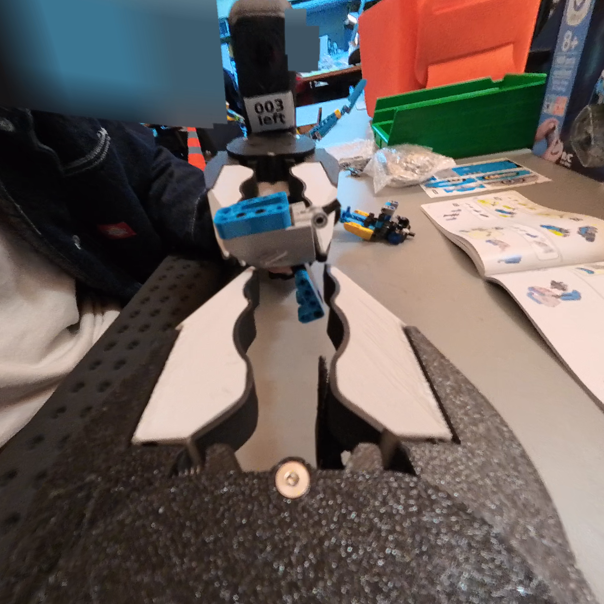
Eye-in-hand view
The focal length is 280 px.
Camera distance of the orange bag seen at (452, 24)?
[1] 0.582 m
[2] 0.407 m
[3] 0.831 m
1
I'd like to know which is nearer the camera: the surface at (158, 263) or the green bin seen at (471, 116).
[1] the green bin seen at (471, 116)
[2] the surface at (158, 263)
2
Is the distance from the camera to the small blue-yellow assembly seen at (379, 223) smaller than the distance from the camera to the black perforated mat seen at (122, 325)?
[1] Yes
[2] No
2
